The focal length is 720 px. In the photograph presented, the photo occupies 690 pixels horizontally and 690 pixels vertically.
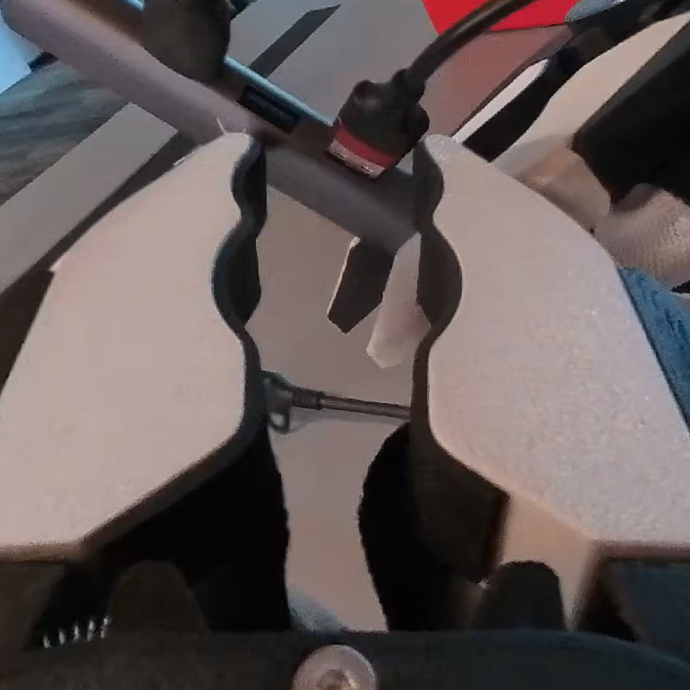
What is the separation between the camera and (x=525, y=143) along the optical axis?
0.142 metres

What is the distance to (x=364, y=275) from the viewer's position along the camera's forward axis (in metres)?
0.174

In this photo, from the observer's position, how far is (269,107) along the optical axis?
0.428 feet

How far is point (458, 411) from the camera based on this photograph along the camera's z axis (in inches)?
3.05

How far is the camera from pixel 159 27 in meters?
0.116

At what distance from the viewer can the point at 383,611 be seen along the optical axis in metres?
0.223

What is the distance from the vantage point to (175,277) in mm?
93
